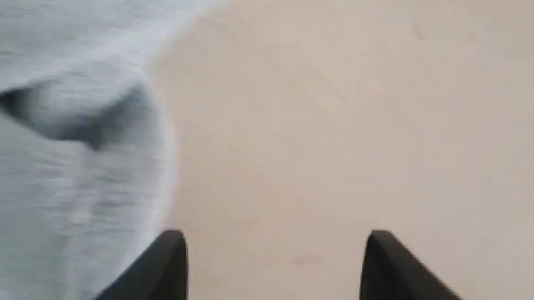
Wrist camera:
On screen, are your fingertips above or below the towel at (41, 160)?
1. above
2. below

2. below

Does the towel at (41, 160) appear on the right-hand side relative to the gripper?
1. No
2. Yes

1. No

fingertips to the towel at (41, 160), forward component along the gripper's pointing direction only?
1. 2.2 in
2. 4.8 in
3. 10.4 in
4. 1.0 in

1. 2.2 in

